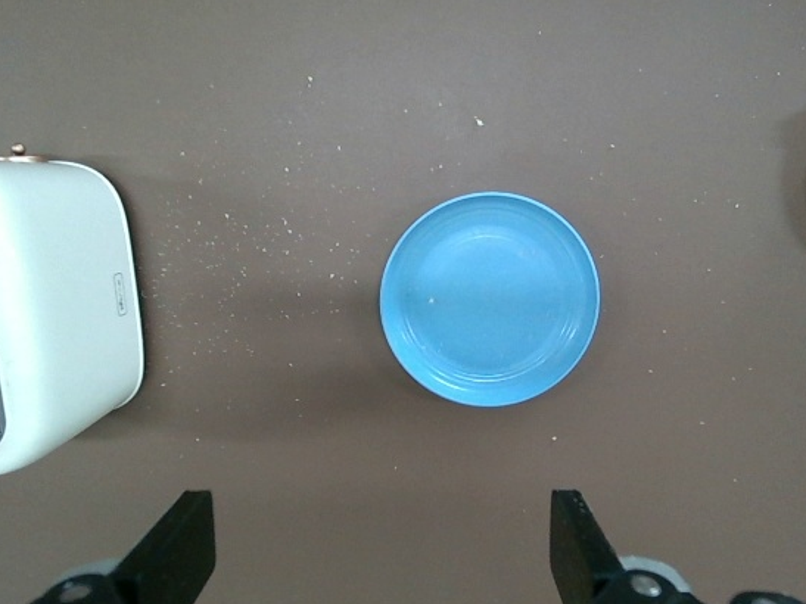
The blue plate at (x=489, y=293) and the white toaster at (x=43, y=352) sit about 36 cm from each other.
